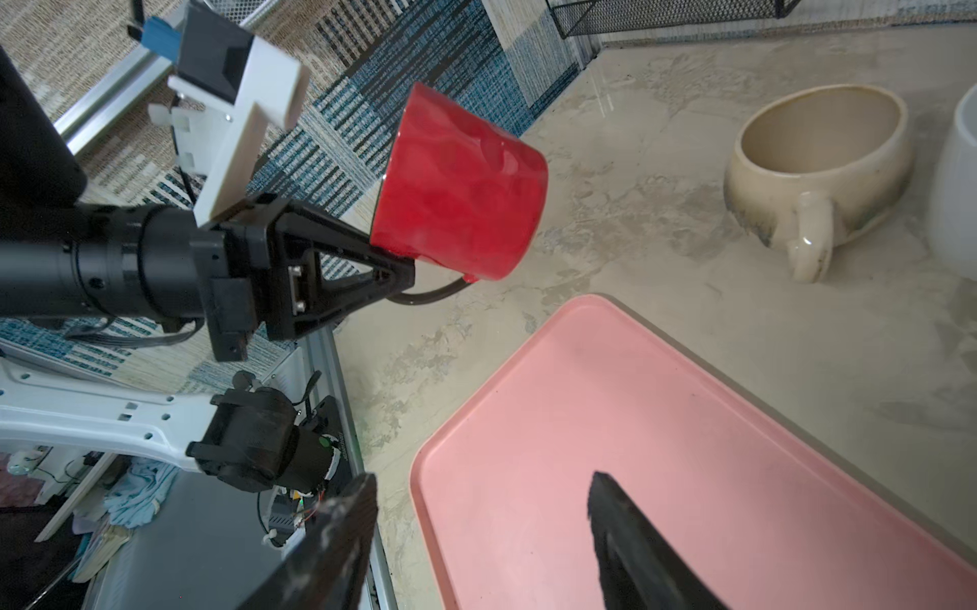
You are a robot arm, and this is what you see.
In a horizontally flipped copy of this photo, is the pale handle to the left or right of the red mug near (463,193)?
left
Cropping away the half of the image without the part of the pink tray near (781,532), which half would be kept, right or left?
right
Consider two statements: the red mug near (463,193) is to the right of the cream mug near (826,193), and the red mug near (463,193) is to the left of the cream mug near (826,193). Which statement fails, the second claim or the first claim?
the first claim
